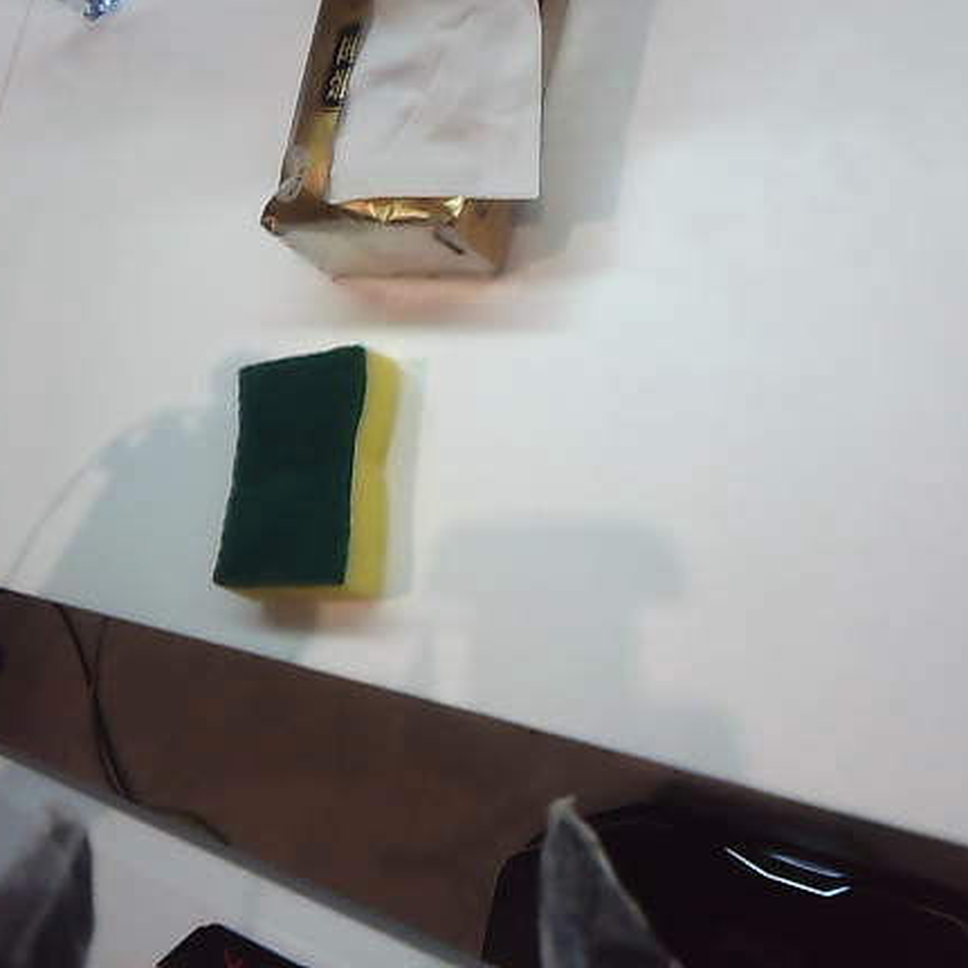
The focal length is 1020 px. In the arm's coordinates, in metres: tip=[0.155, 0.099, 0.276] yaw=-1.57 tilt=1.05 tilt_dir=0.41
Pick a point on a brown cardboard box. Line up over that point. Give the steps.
Brown cardboard box: pixel (387, 236)
Going straight down, the gripper lands at: (904, 841)
Gap right in the image ≈ -0.156 m
Gap up in the image ≈ 0.225 m
Image right, in the arm's axes = (cos(yaw), sin(yaw)) = (cos(-1.57), sin(-1.57)) = (0.001, -1.000)
Image up, in the arm's axes = (-sin(yaw), cos(yaw)) = (1.000, 0.001)
Move = gap right × image right + gap up × image up = -0.156 × (0.001, -1.000) + 0.225 × (1.000, 0.001) = (0.225, 0.156) m
Goal = tip + move = (0.155, 0.099) + (0.225, 0.156) = (0.380, 0.255) m
Length of the move = √(0.225² + 0.156²) = 0.274 m
Already lined up (within 0.02 m)? 0.274 ≥ 0.02, so no
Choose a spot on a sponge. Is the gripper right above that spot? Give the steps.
Sponge: pixel (302, 535)
Going straight down, the gripper lands at: (904, 841)
Gap right in the image ≈ -0.206 m
Gap up in the image ≈ 0.109 m
Image right, in the arm's axes = (cos(yaw), sin(yaw)) = (cos(-1.57), sin(-1.57)) = (0.001, -1.000)
Image up, in the arm's axes = (-sin(yaw), cos(yaw)) = (1.000, 0.001)
Move = gap right × image right + gap up × image up = -0.206 × (0.001, -1.000) + 0.109 × (1.000, 0.001) = (0.109, 0.206) m
Goal = tip + move = (0.155, 0.099) + (0.109, 0.206) = (0.264, 0.305) m
Length of the move = √(0.109² + 0.206²) = 0.233 m
Lined up (within 0.02 m)? 0.233 ≥ 0.02, so no
